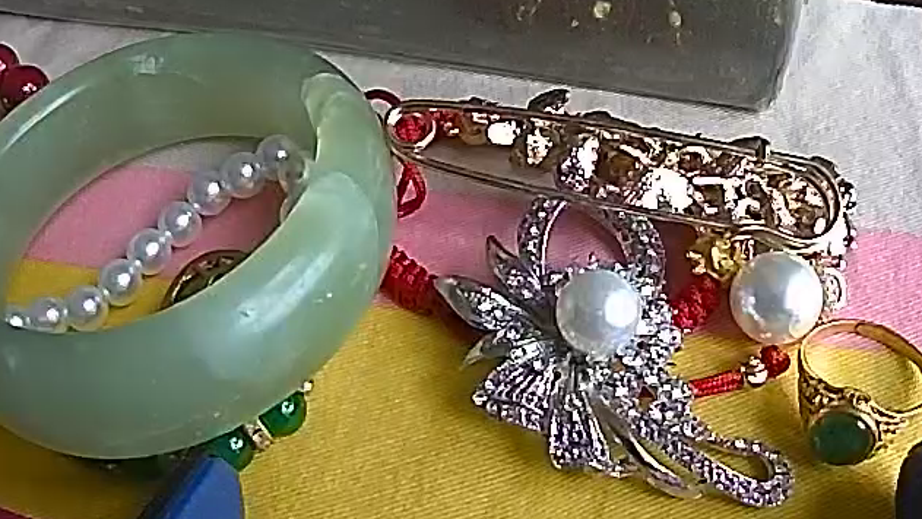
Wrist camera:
### Does hugging the left side of the frame give less or more clearance from the pearl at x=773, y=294 than hugging the right side?
More

### Which half, top or bottom, does the pearl occupy after the frame is given a three-quarter turn clockwise?
Top

